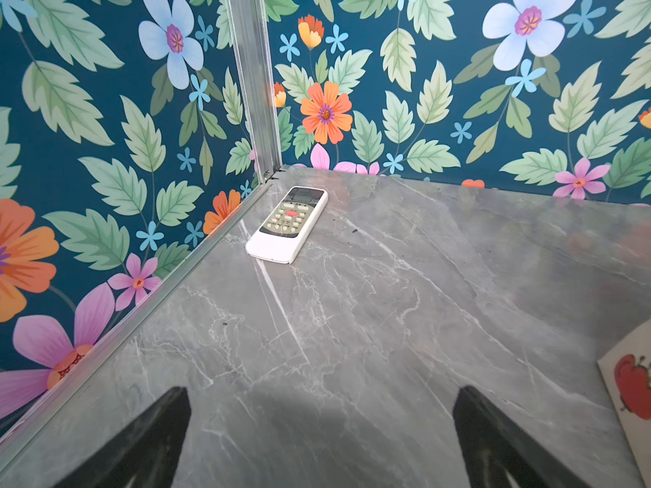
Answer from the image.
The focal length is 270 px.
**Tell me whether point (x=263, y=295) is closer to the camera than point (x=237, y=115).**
yep

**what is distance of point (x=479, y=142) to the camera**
Estimated at 0.394 meters.

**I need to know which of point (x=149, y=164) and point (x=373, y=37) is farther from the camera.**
It's point (x=373, y=37).

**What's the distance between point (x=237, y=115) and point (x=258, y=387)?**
About 0.381 meters apart.

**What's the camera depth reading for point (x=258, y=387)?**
Point (x=258, y=387) sits about 0.189 meters away.

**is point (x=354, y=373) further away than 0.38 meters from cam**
nope

